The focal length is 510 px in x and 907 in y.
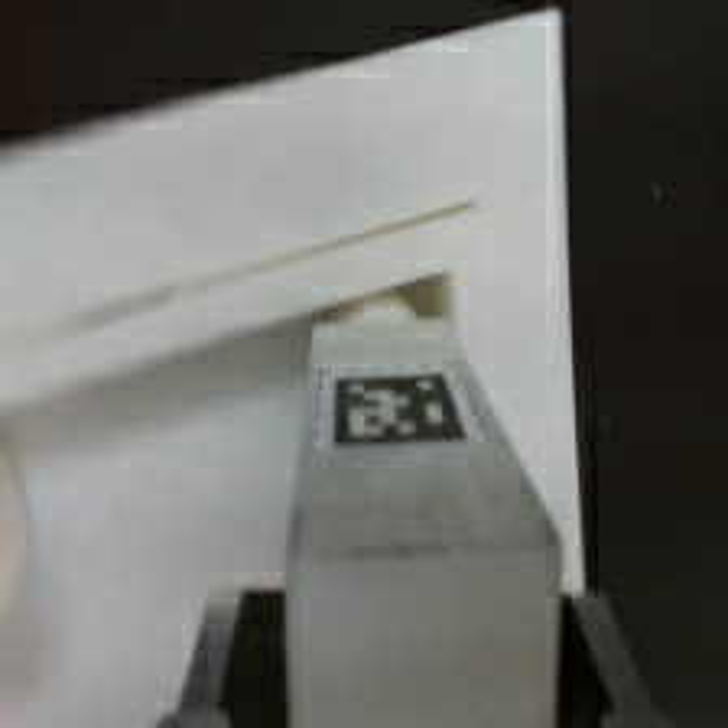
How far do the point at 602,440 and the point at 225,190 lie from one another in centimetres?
11.5

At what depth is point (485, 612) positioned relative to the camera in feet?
0.20

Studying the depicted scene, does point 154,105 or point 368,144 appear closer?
point 368,144

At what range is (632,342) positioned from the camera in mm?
150

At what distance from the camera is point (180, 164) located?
0.351 ft

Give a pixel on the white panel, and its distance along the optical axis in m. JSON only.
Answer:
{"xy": [196, 326], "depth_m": 0.112}

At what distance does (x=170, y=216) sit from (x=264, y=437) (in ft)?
0.15

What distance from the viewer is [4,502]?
0.14m

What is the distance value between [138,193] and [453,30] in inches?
3.19

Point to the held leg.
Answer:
(407,489)

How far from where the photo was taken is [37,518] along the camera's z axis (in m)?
0.14

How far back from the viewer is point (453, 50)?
0.354ft

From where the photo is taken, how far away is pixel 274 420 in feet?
0.47

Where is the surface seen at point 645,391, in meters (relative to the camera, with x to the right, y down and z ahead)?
(0.082, 0.006, 0.153)

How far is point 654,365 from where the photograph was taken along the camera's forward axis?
152 mm

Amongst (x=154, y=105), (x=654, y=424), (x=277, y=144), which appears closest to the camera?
(x=277, y=144)

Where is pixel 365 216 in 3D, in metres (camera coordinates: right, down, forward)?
(-0.001, -0.017, 0.111)

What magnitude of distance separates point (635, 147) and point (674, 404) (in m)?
0.04

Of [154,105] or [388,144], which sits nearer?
[388,144]
